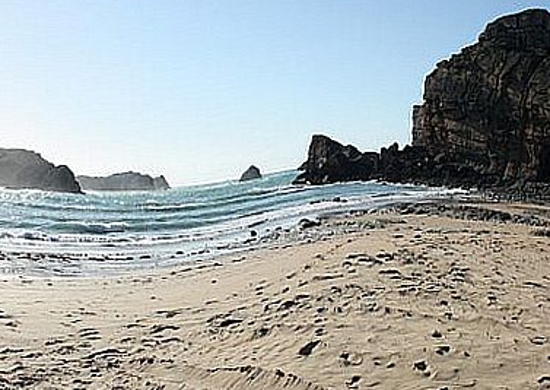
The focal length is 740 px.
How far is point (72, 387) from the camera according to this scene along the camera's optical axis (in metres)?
3.73

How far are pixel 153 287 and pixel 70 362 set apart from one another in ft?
9.55

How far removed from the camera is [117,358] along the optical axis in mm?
4286

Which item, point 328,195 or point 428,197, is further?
point 328,195

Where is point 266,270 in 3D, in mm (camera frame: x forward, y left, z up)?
(6907, 83, -716)

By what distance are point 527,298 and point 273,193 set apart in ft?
78.3

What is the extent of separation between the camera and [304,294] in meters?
5.36

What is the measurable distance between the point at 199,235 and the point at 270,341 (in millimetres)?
9486

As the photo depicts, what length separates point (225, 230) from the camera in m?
14.3

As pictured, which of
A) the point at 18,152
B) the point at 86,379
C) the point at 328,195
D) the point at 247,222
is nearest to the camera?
the point at 86,379

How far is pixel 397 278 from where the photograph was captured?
5.62 m

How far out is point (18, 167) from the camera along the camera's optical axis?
5257 cm

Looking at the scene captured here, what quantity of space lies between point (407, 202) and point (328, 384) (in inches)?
551

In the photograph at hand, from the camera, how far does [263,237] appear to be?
36.9 ft

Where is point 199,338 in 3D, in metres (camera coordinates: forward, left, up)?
(4.65, 0.48, -0.91)

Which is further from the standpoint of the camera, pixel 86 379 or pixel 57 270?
pixel 57 270

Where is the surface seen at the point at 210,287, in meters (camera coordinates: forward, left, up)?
(6.58, 0.58, -0.83)

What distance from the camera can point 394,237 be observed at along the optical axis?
8.28 m

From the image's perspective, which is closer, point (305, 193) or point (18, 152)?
point (305, 193)

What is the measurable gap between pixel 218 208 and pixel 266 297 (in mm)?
15958

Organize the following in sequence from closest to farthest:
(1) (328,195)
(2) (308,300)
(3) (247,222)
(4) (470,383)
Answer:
(4) (470,383), (2) (308,300), (3) (247,222), (1) (328,195)

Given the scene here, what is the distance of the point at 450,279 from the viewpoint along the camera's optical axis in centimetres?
553

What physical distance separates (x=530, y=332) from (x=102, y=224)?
45.3ft
